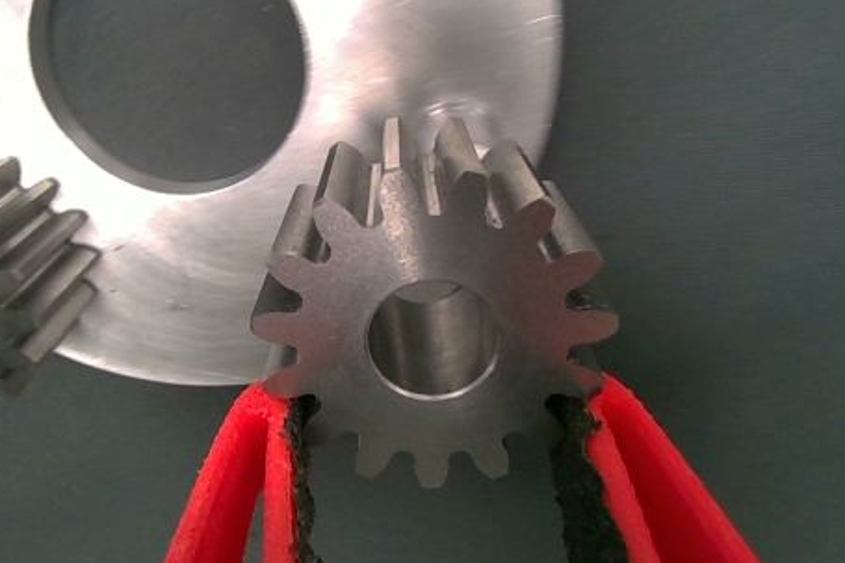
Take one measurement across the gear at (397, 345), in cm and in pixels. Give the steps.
True size ~ 3.9 cm
Edge pixels: (319, 434), (541, 184)
Size in the image = sqrt((541 - 319)**2 + (434 - 184)**2) = 334 px
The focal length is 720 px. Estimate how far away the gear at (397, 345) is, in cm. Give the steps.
Distance from the camera = focal length * true size / size in the image = 720 * 3.9 / 334 = 8.4 cm
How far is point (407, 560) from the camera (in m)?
0.172
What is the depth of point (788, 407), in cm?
15.1
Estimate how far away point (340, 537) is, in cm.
17.0
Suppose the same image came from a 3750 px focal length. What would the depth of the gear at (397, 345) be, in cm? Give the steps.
Distance from the camera = focal length * true size / size in the image = 3750 * 3.9 / 334 = 43.8 cm
